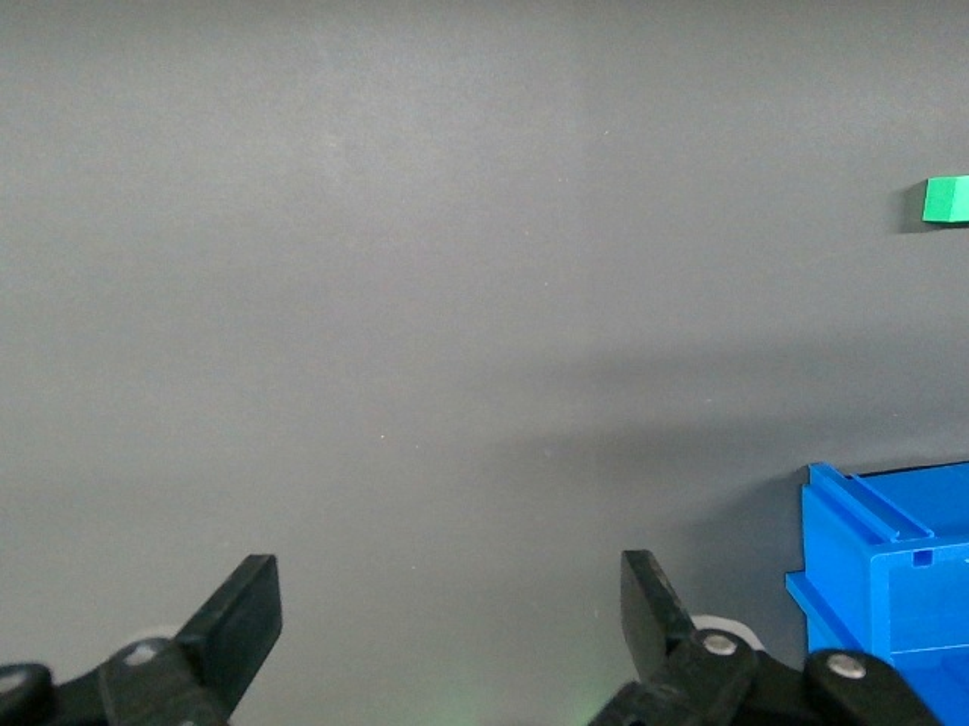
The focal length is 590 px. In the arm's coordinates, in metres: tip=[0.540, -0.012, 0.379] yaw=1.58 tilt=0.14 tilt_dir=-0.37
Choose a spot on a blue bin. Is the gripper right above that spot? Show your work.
Blue bin: pixel (886, 590)
Where the gripper would land: (498, 348)
Offset right in the picture ≈ 0.293 m
Offset up in the picture ≈ -0.163 m
Picture right, in the arm's axes = (cos(yaw), sin(yaw)) = (cos(1.58), sin(1.58)) = (-0.009, 1.000)
Picture up, in the arm's axes = (-sin(yaw), cos(yaw)) = (-1.000, -0.009)
Move = offset right × picture right + offset up × picture up = 0.293 × (-0.009, 1.000) + (-0.163) × (-1.000, -0.009) = (0.160, 0.294) m
Target = tip + move = (0.540, -0.012) + (0.160, 0.294) = (0.700, 0.282) m
Length of the move = √(0.160² + 0.294²) = 0.335 m
Lined up (within 0.02 m)? 0.335 ≥ 0.02, so no
